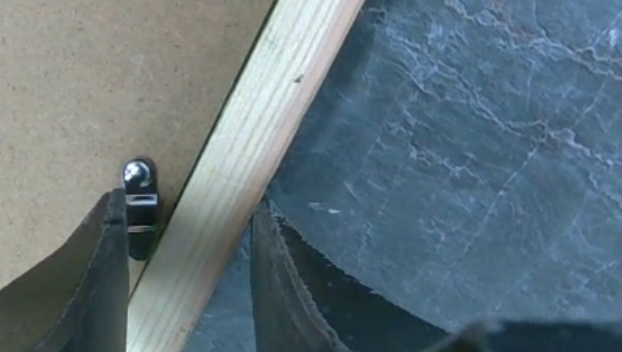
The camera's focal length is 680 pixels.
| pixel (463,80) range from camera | 160 mm |
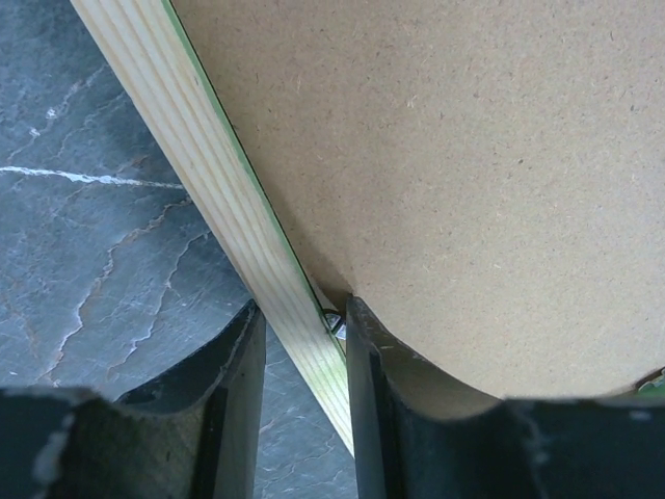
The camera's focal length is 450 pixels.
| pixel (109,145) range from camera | 114 mm |
